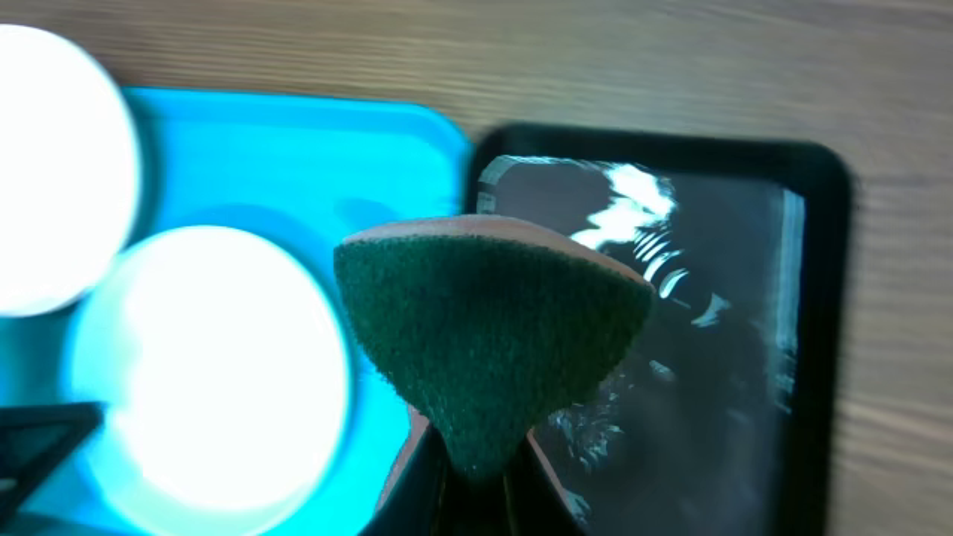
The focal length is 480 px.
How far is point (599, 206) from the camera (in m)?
0.274
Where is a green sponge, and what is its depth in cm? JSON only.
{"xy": [498, 313], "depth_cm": 7.0}
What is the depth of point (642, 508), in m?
0.260
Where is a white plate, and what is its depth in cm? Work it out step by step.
Location: (67, 133)
Edges: (69, 42), (69, 302)
Apparent span = 302 - 42 = 260 px
True span ≈ 16.1 cm
Distance from the camera = focal length · true span / apparent span = 480 · 16.1 / 260 = 29.7 cm
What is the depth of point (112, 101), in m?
0.292
